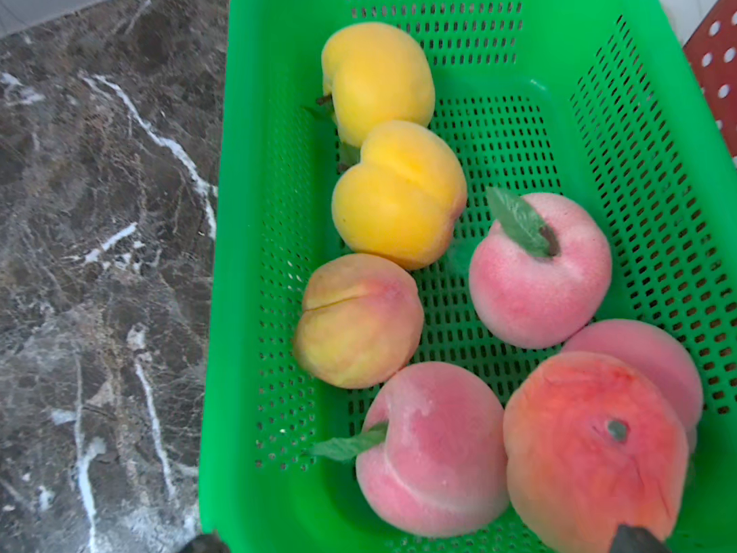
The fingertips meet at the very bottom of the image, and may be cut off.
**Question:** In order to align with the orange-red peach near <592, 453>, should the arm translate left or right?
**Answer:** Right

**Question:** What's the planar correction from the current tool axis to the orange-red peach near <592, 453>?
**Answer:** 0.059 m right / 0.030 m down

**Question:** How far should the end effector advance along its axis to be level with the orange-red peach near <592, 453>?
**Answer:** 0.057 m

